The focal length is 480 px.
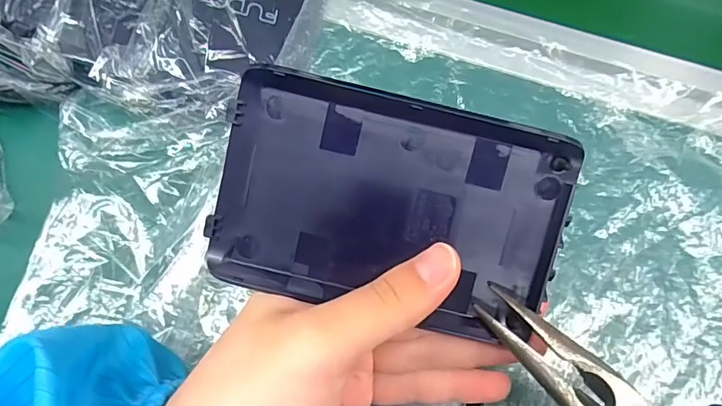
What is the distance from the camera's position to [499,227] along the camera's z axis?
0.160 m

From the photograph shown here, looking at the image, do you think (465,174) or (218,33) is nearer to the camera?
(465,174)

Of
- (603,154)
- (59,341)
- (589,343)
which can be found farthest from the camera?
(603,154)

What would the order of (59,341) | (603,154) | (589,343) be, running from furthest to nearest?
(603,154), (589,343), (59,341)

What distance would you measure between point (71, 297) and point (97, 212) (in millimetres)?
43

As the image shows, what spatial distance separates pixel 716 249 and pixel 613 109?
8.7 cm

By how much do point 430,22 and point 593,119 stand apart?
0.103m

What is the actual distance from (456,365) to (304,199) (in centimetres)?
8.1

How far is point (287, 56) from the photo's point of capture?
25.0cm

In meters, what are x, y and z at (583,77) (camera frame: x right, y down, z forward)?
(0.122, -0.069, 0.267)

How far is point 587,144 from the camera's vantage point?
0.256 metres

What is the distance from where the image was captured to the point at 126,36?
236mm

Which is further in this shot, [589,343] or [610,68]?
[610,68]

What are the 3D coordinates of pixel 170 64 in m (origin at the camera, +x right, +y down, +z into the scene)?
(-0.092, -0.067, 0.235)

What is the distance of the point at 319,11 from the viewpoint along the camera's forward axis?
258mm

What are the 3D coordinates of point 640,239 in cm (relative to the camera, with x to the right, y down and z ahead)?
(14.1, 1.9, 24.5)

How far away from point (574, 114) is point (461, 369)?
0.158 meters

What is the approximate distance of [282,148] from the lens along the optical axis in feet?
0.515

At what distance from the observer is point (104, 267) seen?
0.235 m

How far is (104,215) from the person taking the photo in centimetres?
24.3

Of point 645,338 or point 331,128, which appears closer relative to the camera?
point 331,128

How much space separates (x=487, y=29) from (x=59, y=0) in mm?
220

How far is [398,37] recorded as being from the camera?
0.871 feet
